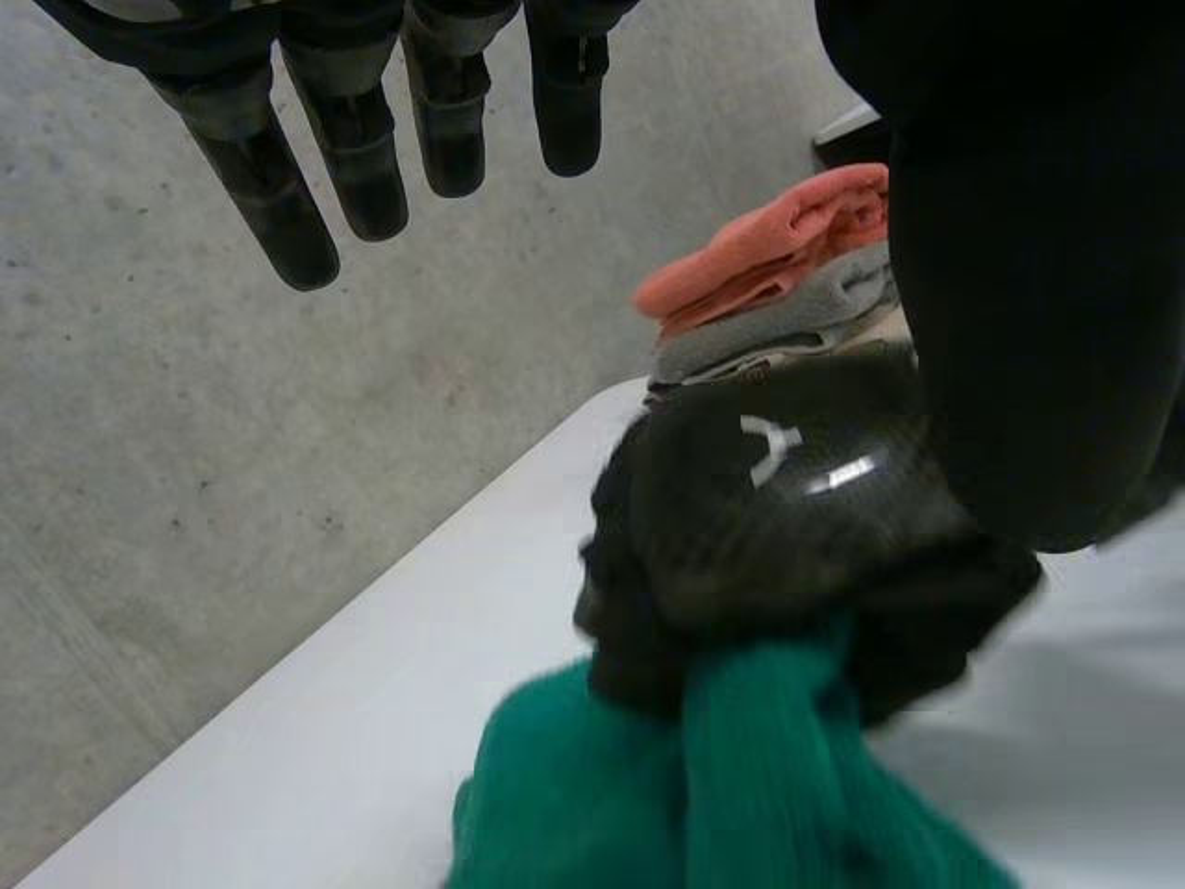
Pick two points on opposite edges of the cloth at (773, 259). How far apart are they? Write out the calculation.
Real size: about 6.7 cm
Endpoints: (748, 214), (790, 288)
Size in pixels = sqrt((790 - 748)^2 + (288 - 214)^2) = 85 px
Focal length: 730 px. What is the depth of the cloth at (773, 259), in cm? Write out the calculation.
Depth = focal length * real size / size in pixels = 730 * 6.7 / 85 = 57.5 cm
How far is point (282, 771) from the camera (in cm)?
46.7
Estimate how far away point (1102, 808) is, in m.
0.228
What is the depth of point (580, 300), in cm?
100.6
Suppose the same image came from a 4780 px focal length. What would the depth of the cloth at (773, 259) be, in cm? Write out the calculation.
Depth = focal length * real size / size in pixels = 4780 * 6.7 / 85 = 376.8 cm
